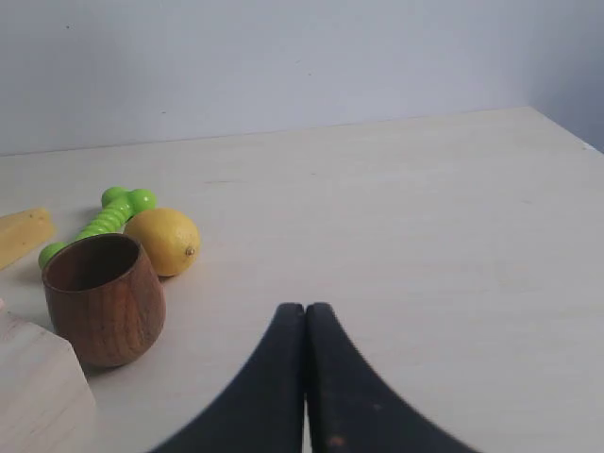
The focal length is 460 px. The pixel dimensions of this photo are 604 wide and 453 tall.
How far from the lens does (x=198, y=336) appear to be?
35.1 cm

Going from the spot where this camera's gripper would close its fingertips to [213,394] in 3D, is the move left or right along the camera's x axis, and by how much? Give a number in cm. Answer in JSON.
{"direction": "left", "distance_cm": 5.9}

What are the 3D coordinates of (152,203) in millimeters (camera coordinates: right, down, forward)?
(-159, -4, 499)

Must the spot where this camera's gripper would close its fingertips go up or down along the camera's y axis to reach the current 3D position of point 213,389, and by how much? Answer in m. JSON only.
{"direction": "down", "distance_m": 0.087}

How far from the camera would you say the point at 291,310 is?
0.364 ft

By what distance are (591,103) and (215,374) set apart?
0.681 metres

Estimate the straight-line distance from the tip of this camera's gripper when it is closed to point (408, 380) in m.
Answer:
0.216

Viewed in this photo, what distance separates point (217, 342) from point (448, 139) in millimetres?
427

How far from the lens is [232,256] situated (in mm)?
433

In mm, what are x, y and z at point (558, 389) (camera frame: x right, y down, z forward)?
(162, 115, 296)

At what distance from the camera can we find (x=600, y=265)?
1.287 feet

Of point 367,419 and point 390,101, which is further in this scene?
point 390,101

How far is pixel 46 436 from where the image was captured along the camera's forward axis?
0.883 feet

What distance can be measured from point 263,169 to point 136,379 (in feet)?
1.044

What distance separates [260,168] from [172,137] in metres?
0.173

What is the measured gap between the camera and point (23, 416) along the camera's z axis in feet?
0.825

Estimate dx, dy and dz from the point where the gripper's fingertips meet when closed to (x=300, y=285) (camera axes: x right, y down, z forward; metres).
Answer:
(-0.002, 0.033, 0.273)

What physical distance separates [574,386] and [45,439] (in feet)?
1.052

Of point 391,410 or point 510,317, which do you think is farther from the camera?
point 510,317

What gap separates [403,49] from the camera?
0.635m

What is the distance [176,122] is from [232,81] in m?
0.101

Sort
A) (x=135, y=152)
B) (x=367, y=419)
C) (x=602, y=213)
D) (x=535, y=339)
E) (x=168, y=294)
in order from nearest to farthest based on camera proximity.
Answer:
(x=367, y=419) < (x=535, y=339) < (x=168, y=294) < (x=602, y=213) < (x=135, y=152)

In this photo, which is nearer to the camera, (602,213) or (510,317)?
(510,317)

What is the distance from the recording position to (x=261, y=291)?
0.390 meters

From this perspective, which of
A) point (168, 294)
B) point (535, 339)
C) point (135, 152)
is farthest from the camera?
point (135, 152)

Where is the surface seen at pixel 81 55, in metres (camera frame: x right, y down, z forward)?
(-0.283, -0.196, 0.606)

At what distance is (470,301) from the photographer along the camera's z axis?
1.203ft
